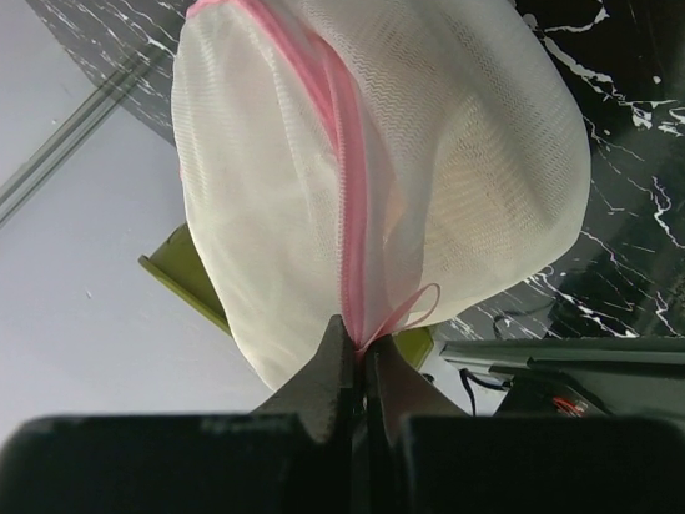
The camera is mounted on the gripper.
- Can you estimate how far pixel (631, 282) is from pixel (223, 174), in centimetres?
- 21.1cm
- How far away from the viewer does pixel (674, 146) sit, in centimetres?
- 16.0cm
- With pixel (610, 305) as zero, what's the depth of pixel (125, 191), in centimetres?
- 56.5cm
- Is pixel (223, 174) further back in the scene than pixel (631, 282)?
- no
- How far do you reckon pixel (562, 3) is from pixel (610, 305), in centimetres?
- 19.7cm
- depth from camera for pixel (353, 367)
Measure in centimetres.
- 10.5cm
